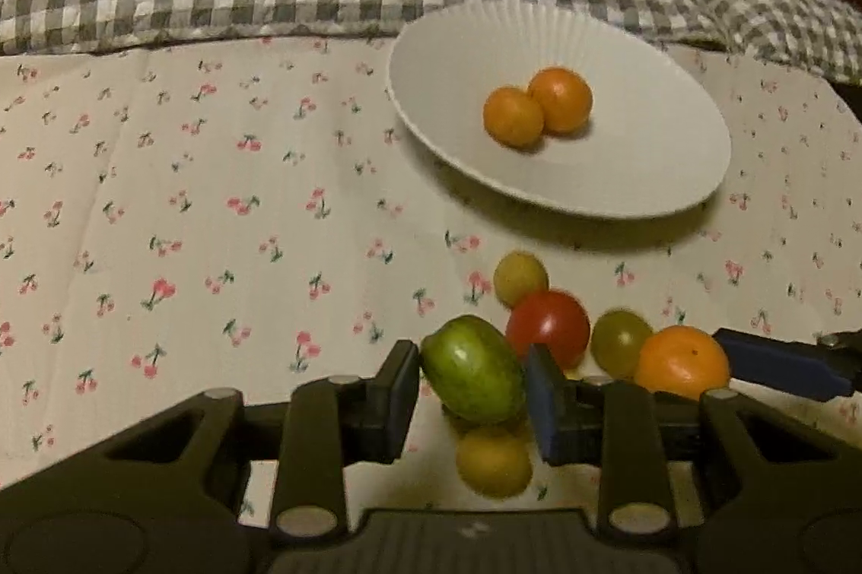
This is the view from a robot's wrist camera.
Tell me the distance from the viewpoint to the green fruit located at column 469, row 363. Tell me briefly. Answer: Around 0.151 metres.
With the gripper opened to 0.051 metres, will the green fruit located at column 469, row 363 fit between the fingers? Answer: yes
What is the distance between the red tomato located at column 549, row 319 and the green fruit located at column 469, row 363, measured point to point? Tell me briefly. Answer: Approximately 0.086 metres.
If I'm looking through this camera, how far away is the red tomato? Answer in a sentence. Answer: It's 0.231 metres away.
